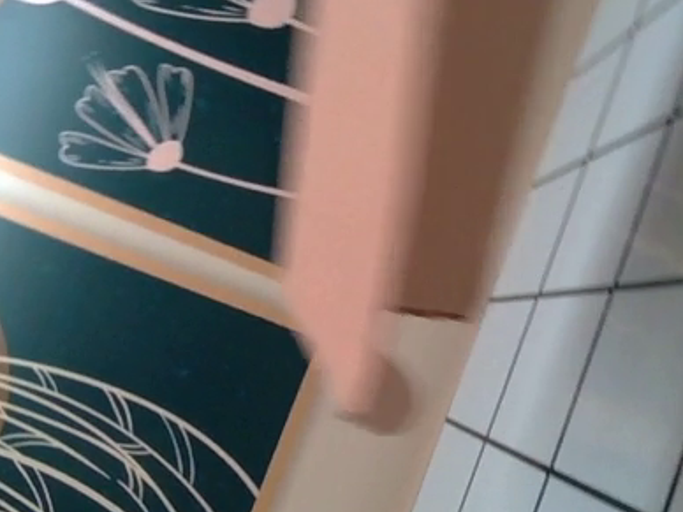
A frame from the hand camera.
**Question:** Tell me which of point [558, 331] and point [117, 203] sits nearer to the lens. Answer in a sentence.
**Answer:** It looks like point [558, 331] is nearer.

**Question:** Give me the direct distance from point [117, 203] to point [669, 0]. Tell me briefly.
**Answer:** About 0.420 metres, straight-line.

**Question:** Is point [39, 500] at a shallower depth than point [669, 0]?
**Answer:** No

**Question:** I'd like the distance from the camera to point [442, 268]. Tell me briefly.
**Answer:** Somewhere near 0.132 metres.

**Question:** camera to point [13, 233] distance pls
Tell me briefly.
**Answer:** 0.553 metres, roughly.

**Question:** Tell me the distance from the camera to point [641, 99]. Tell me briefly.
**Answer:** About 0.413 metres.

